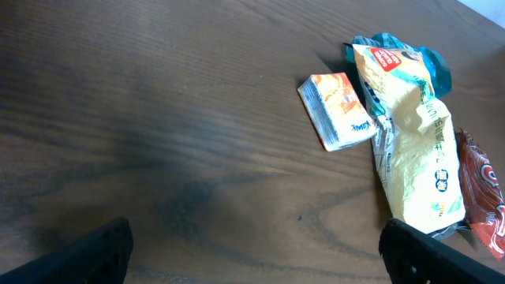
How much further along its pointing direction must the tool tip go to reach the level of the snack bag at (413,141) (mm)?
roughly 148 millimetres
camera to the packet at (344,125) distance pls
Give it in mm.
roughly 235 millimetres
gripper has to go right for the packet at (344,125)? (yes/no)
yes
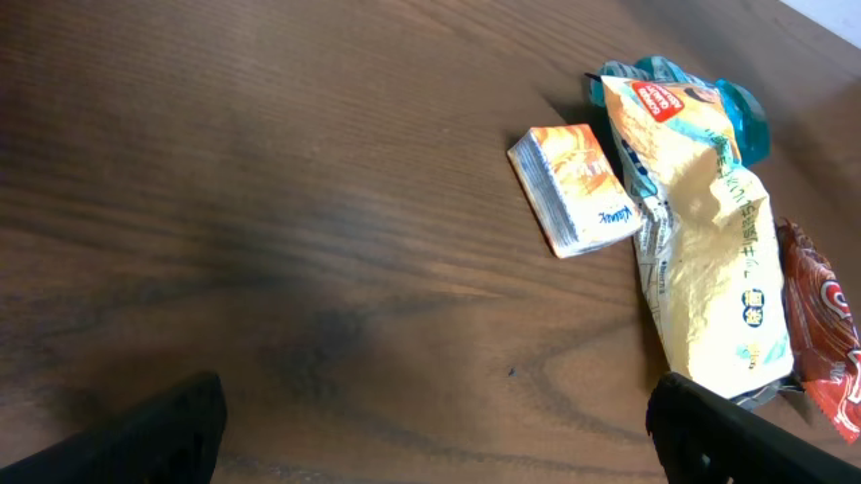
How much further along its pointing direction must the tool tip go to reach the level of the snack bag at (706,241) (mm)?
roughly 147 millimetres
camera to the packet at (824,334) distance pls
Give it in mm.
roughly 290 millimetres
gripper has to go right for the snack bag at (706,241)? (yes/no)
yes
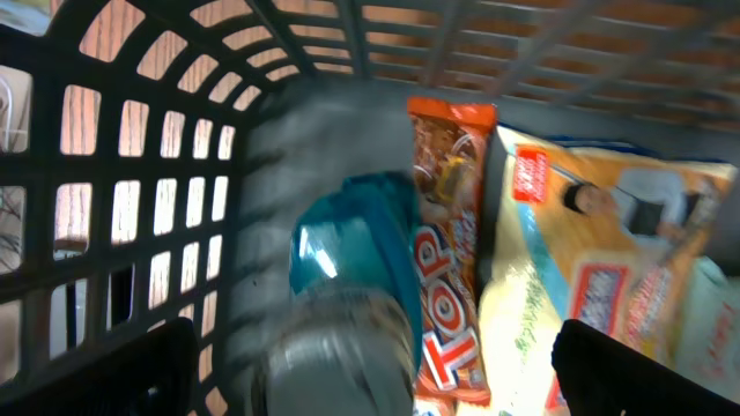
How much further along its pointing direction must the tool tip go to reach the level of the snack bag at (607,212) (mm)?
roughly 102 millimetres
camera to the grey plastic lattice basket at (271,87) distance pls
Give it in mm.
roughly 216 millimetres
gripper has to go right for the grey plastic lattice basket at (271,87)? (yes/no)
no
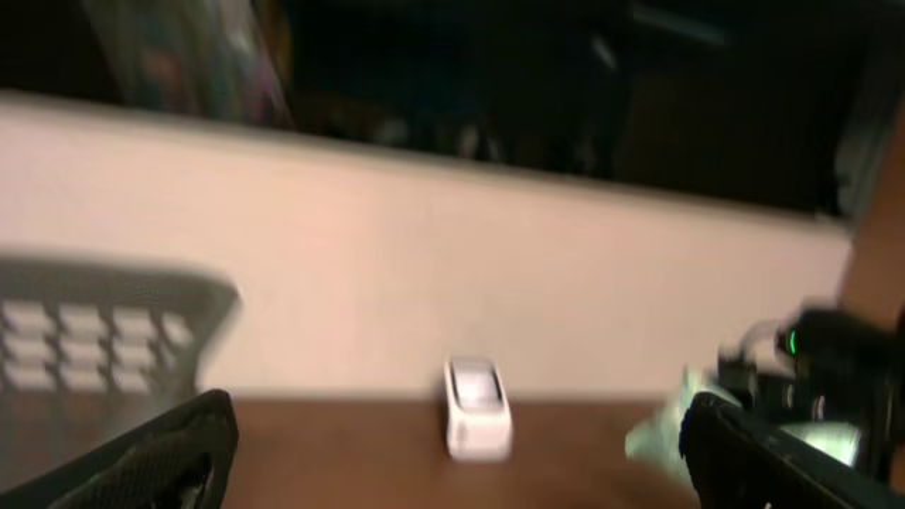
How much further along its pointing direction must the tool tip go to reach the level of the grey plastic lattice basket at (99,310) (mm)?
roughly 237 millimetres
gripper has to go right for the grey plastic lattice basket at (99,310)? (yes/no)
no
